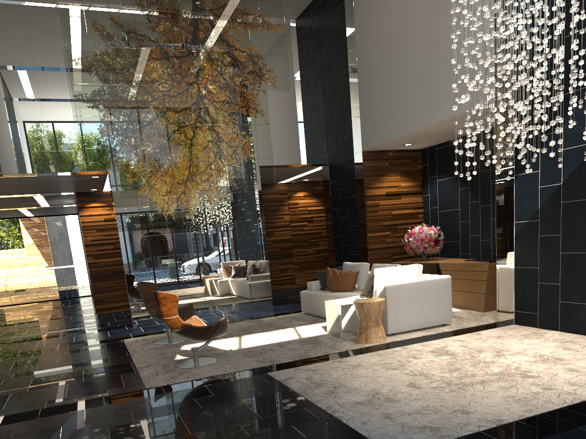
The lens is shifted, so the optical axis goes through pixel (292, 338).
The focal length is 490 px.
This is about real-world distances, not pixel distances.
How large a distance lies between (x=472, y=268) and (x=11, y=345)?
7.68 meters

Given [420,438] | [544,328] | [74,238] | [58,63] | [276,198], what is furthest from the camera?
[74,238]

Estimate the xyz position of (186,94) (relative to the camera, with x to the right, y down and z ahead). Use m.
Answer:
(-1.75, -4.02, 8.14)

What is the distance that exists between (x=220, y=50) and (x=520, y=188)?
17.9 ft

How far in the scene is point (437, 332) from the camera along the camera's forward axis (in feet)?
20.7

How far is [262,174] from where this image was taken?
8.83 m

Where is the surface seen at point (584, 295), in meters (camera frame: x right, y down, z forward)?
(3.20, -0.46, 5.42)

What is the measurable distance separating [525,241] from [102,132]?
641 cm

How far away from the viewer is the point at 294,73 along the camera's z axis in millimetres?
9707

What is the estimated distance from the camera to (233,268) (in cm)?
983

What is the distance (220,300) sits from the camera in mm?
9821

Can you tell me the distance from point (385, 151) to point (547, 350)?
556 cm

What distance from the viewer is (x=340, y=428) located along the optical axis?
138 inches

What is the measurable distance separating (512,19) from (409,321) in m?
3.40

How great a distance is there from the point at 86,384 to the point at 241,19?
6.71m

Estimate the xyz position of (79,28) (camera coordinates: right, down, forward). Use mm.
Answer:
(-3202, -4656, 7412)

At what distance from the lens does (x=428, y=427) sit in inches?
133

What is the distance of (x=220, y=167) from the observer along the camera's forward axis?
8521mm

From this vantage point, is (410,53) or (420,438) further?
(410,53)

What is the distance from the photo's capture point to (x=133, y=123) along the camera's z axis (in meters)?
7.89

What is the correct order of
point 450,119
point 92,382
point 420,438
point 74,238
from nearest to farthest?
point 420,438
point 92,382
point 450,119
point 74,238

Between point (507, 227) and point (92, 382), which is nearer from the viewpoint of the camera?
point (92, 382)
